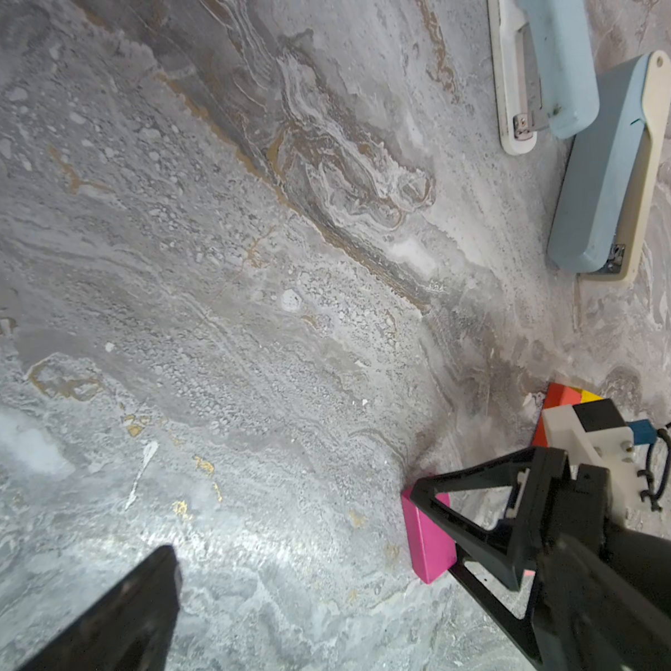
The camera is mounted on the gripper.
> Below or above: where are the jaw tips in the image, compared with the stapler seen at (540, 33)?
below
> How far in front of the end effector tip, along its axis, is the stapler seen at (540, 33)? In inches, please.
7.5 in
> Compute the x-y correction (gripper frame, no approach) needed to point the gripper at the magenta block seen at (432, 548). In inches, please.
1.7 in right, 5.0 in down
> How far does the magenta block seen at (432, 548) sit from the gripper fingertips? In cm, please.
16.2 cm
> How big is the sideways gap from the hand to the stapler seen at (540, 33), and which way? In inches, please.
3.7 in right
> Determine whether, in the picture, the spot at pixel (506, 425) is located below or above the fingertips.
above
